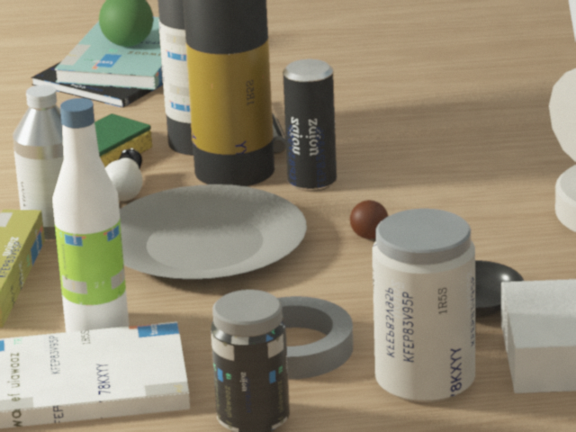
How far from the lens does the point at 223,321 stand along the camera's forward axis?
177.3 cm

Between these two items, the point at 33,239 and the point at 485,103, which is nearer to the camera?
the point at 33,239

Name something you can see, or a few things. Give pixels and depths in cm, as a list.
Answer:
- bottle (88,229): 192.0 cm
- jar (250,362): 178.0 cm

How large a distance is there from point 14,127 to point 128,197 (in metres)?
0.260

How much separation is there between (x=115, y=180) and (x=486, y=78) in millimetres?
519

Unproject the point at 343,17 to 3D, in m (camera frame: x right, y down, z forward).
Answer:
(0.071, -0.254, 2.689)

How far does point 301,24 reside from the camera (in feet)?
8.770

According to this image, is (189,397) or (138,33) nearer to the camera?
(189,397)

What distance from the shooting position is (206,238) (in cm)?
214.5

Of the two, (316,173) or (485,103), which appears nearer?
(316,173)

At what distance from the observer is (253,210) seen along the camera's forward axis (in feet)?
7.171

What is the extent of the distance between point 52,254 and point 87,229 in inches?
8.91

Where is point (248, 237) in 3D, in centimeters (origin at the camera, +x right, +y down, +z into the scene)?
(-4.0, 2.2, 214.5)

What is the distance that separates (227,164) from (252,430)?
1.635ft

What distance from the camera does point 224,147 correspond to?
7.338 feet

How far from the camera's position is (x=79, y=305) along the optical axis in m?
1.958

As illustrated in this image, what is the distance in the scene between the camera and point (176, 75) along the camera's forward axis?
2297 millimetres

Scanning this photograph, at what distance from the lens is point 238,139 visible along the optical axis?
223.3 centimetres
